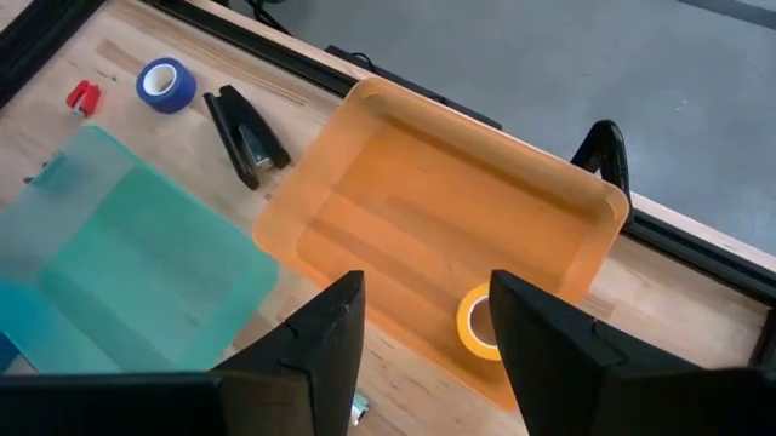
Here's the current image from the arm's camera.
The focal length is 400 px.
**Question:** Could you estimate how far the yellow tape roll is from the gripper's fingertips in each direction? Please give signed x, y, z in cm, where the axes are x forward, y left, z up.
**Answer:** (23.1, -6.0, -7.6)

